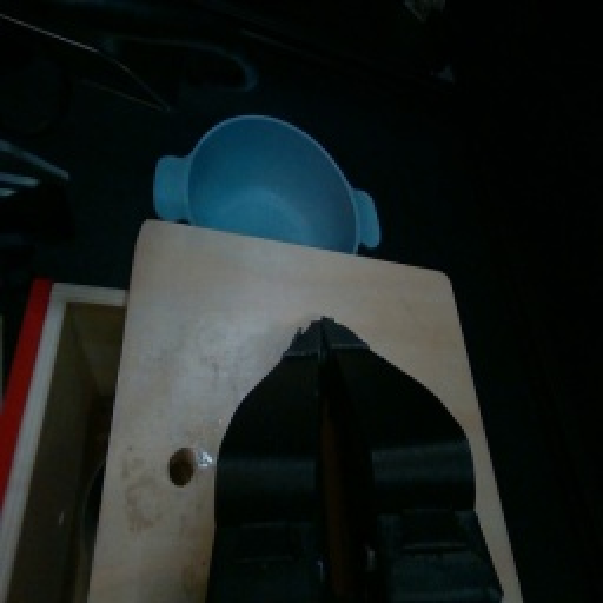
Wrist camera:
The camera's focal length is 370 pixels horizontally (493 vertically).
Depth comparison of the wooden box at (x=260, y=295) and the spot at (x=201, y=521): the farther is the wooden box at (x=260, y=295).
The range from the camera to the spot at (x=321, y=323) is 14 centimeters.
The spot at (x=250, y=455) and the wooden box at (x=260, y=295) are 7 centimeters apart.
